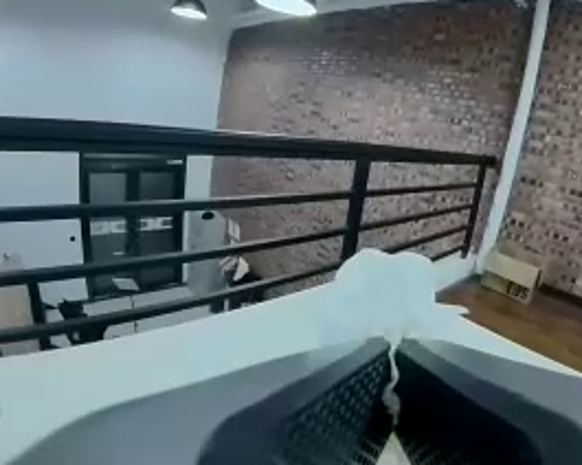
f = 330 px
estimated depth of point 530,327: 69.0 inches.
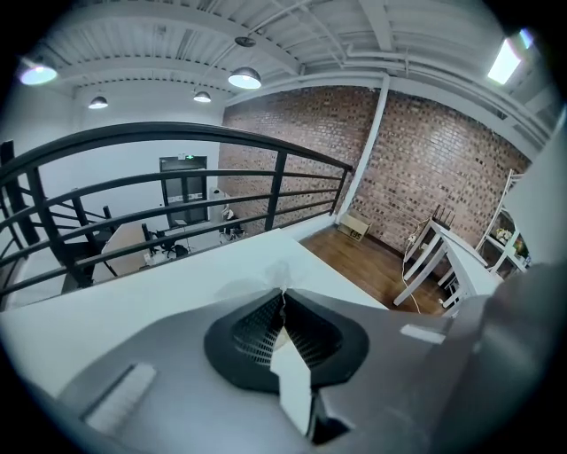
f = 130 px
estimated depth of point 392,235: 71.1 inches.
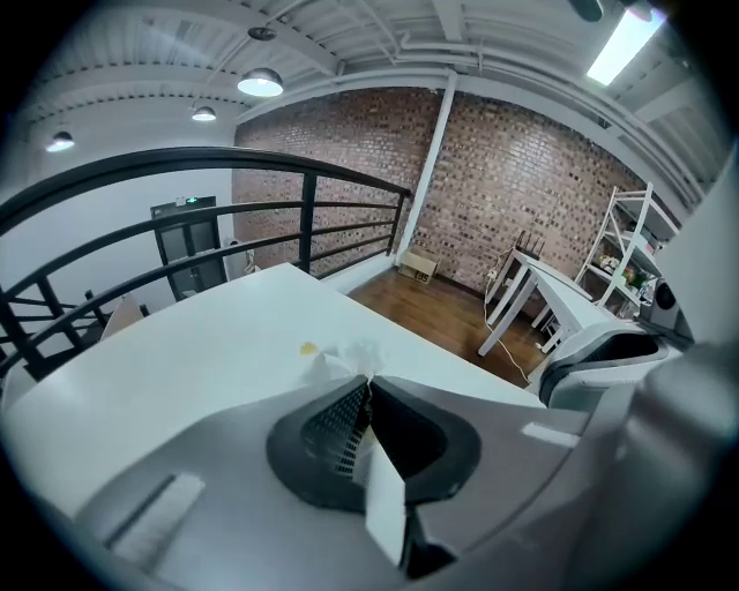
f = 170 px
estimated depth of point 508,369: 46.9 inches.
